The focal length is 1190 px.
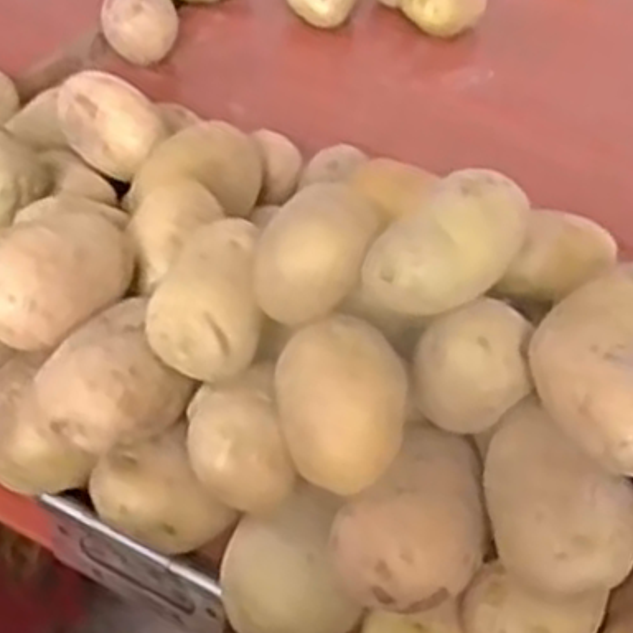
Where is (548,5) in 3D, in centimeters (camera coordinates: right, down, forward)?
(18.7, -24.9, 97.7)

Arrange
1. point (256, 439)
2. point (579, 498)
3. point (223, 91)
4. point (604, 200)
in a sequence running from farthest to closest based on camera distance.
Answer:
point (223, 91) → point (604, 200) → point (256, 439) → point (579, 498)

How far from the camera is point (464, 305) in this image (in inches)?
17.78

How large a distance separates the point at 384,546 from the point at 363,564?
0.01 meters

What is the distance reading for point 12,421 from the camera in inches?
20.44

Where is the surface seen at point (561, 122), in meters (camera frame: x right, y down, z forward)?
(0.166, -0.131, 0.816)

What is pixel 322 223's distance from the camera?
46.5cm

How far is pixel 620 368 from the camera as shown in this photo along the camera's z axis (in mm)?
399

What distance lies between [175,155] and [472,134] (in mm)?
242

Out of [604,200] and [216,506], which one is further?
[604,200]

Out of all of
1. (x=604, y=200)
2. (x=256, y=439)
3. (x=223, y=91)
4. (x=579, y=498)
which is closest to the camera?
(x=579, y=498)

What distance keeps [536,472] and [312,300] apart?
108 millimetres

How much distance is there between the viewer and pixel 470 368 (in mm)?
445

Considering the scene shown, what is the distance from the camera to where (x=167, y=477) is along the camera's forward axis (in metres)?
0.50

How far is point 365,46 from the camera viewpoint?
2.988 feet

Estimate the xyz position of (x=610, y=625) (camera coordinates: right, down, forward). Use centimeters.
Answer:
(11.1, 11.6, 43.9)

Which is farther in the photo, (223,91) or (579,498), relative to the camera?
(223,91)

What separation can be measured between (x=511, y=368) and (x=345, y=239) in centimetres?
8.0

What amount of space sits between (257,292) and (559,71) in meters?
0.48

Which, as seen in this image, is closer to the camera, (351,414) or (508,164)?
(351,414)

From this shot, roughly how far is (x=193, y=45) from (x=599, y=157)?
1.029 feet

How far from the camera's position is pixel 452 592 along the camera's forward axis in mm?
442

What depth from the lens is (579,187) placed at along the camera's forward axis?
754mm
